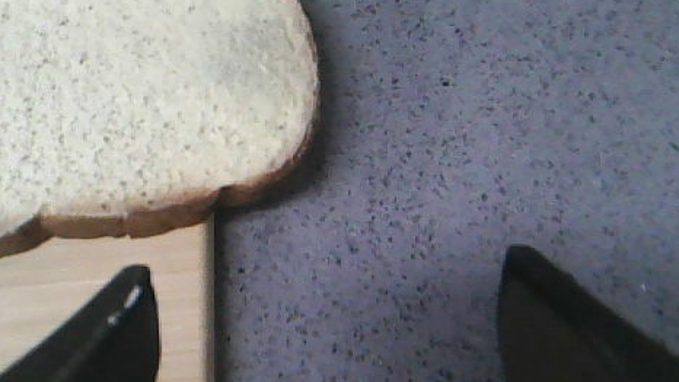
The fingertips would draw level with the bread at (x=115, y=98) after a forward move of 6 inches.
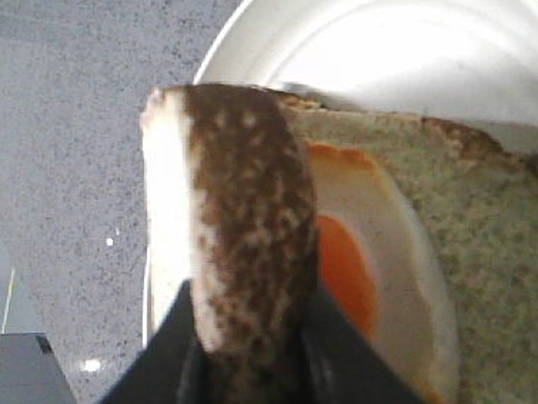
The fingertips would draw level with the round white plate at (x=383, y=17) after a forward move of 4 inches.
